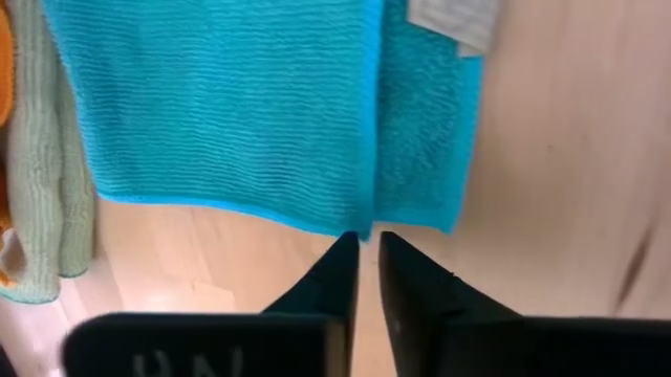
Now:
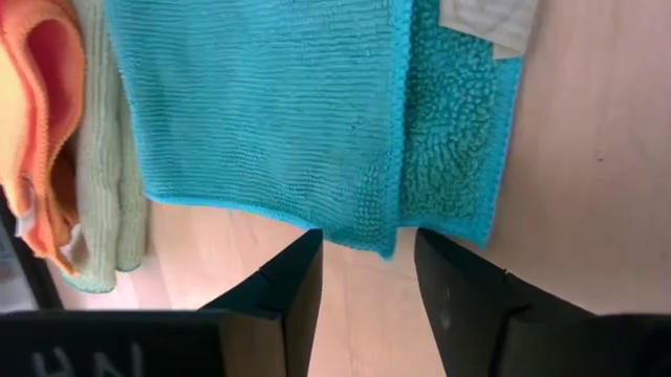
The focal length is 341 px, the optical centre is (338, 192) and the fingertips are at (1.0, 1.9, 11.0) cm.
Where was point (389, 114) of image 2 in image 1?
[361, 107]
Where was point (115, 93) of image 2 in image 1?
[54, 82]
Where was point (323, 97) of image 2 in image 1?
[292, 89]
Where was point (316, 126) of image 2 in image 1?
[285, 118]
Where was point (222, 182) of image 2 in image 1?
[184, 178]
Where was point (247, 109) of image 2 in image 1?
[210, 101]
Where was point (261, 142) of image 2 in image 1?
[226, 136]
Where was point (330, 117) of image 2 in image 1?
[300, 109]
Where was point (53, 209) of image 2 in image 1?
out of view
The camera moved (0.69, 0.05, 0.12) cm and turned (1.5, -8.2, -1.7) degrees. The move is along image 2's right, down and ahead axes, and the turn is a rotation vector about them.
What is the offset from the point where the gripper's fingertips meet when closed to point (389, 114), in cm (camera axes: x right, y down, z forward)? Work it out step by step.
In image 1: (361, 107)
Lens distortion: small
Corrected for the turn = (361, 107) rotated by (-1.5, 8.2, 1.7) degrees = (413, 116)
Parallax in x = 413 - 389 = 24 px
Pixels from centre = 413 - 338 = 75 px
Depth = (focal length * move right - pixels from centre * move ahead) / parallax = (341 * 0.69 - 75 * 0.12) / 24 = (235.29 - 9) / 24 = 226.29 / 24 = 9.4 cm
Right of the camera = (x - centre x) * depth / focal length = (389 - 338) * 9.4 / 341 = 1.4 cm
Down from the camera = (y - centre y) * depth / focal length = (114 - 192) * 9.4 / 341 = -2.2 cm
From the fingertips = (right, down, depth) - fingertips = (1.4, -2.2, 9.4) - (1.0, 1.9, 11.0) = (0.4, -4.1, -1.6) cm
Between the fingers? no
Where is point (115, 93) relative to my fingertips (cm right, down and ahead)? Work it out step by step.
In image 1: (54, 82)
Lens distortion: small
Corrected for the turn = (54, 82) rotated by (-1.5, 8.2, 1.7) degrees = (133, 95)
Parallax in x = 133 - 115 = 18 px
Pixels from centre = 133 - 338 = -205 px
Depth = (focal length * move right - pixels from centre * move ahead) / parallax = (341 * 0.69 - (-205) * 0.12) / 18 = (235.29 - (-24.6)) / 18 = 259.89 / 18 = 14.4 cm
Right of the camera = (x - centre x) * depth / focal length = (115 - 338) * 14.4 / 341 = -9.4 cm
Down from the camera = (y - centre y) * depth / focal length = (93 - 192) * 14.4 / 341 = -4.2 cm
From the fingertips = (right, down, depth) - fingertips = (-9.4, -4.2, 14.4) - (1.0, 1.9, 11.0) = (-10.4, -6.1, 3.4) cm
Between the fingers? no
